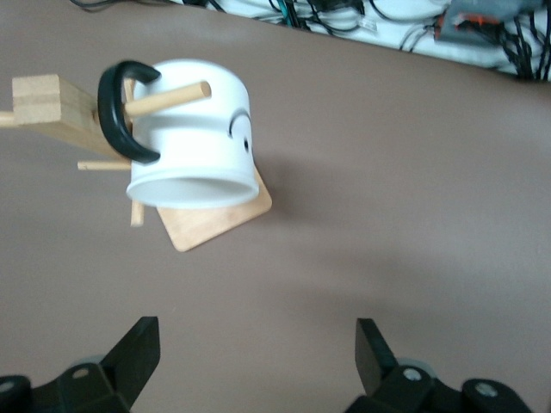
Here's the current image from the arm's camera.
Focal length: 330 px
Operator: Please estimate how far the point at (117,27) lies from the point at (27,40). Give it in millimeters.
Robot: 147 mm
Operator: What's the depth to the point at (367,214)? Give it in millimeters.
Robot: 496 mm
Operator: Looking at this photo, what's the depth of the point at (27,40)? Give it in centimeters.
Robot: 53.1 cm
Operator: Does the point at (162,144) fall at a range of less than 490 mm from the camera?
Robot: yes
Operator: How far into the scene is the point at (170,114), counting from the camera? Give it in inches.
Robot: 8.4 in
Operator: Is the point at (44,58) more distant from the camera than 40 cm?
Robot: yes
